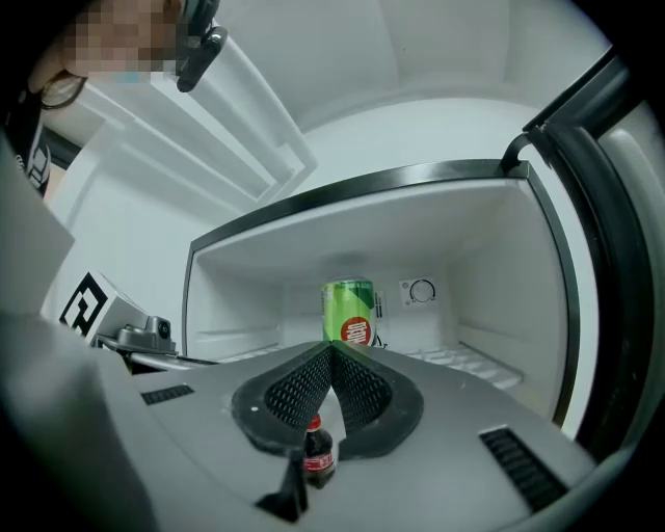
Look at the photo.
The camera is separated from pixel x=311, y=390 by 3.0 inches.
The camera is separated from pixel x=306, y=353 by 3.5 inches.
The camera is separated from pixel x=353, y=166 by 30.0 inches.
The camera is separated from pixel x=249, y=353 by 9.3 inches.
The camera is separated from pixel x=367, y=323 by 6.4 inches.
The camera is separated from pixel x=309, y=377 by 3.0 inches.
